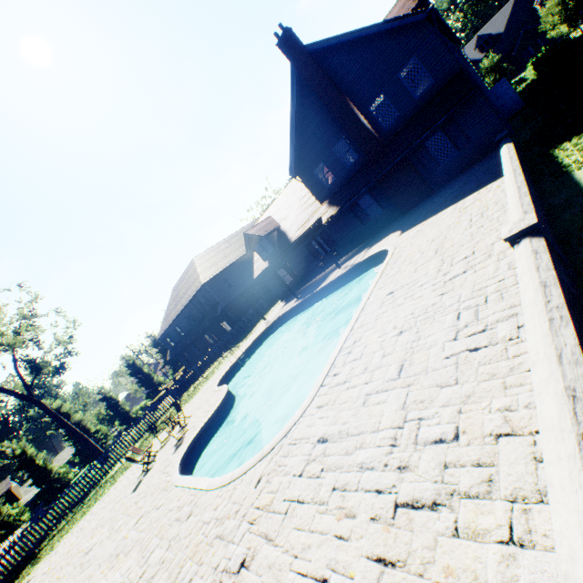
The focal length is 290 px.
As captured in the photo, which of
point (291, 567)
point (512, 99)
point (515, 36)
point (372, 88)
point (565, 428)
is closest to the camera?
point (565, 428)

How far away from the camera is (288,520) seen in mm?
4285

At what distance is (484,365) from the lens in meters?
3.97

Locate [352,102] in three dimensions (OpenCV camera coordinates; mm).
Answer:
(3461, -10801, 16656)

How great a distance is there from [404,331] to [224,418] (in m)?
9.83

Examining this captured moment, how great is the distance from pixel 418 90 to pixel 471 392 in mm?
22621

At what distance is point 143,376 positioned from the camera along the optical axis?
1951 inches

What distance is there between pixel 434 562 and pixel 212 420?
11450 mm

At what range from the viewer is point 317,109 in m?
17.7

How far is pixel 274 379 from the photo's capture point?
19156mm

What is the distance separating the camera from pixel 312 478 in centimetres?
463

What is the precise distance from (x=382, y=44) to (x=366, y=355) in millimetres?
16323

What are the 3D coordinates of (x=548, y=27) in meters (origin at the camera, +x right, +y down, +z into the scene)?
(35.12, -35.99, 39.78)

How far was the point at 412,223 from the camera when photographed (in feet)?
47.4

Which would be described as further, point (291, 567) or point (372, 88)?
point (372, 88)

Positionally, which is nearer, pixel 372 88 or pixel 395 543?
pixel 395 543

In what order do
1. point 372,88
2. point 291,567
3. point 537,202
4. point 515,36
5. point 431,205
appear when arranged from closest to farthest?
point 291,567 < point 537,202 < point 431,205 < point 372,88 < point 515,36

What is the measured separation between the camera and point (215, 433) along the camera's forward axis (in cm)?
1239

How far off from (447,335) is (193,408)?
617 inches

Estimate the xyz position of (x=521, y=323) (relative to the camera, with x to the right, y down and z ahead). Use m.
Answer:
(3.22, 0.45, 4.09)

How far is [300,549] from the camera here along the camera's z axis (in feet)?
12.2

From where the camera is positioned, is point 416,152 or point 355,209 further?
point 355,209

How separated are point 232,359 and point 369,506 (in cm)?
1876
